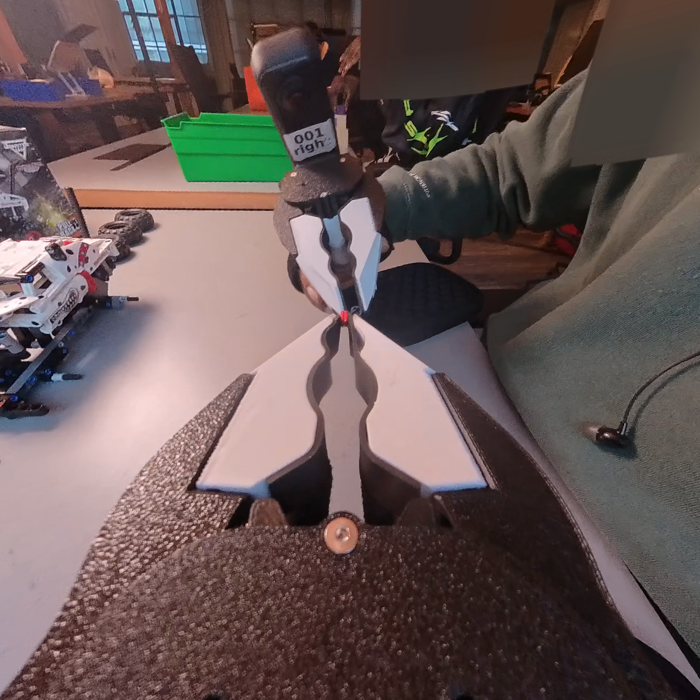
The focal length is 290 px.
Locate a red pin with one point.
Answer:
(343, 317)

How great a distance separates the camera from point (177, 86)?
3.359 metres

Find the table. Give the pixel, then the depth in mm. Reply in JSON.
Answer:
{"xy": [212, 288], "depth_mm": 386}

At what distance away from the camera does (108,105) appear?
285.6 centimetres

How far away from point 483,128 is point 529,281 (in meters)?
1.167

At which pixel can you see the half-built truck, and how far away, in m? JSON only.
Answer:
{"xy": [49, 280], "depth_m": 0.264}

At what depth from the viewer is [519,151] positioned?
1.048 ft

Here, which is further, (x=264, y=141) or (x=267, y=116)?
(x=267, y=116)

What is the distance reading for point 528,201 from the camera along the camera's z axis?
33.1 centimetres

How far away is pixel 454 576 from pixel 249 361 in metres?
0.270

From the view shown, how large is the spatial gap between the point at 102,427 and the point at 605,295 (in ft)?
1.225

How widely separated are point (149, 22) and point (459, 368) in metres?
6.067

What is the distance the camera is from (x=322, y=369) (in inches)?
4.00

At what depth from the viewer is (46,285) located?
0.854ft

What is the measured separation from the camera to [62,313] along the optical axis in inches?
10.31

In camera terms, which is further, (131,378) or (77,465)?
(131,378)

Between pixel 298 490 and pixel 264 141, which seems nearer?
pixel 298 490

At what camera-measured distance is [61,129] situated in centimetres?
237.4

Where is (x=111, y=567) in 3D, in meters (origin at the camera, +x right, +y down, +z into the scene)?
(-0.042, 0.038, 0.051)

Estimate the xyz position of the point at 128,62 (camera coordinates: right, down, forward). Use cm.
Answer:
(-269.2, -348.9, 356.9)
